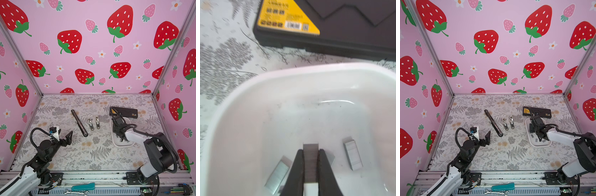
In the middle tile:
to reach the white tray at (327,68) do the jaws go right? yes
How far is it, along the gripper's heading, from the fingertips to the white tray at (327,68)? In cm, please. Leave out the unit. 3.3
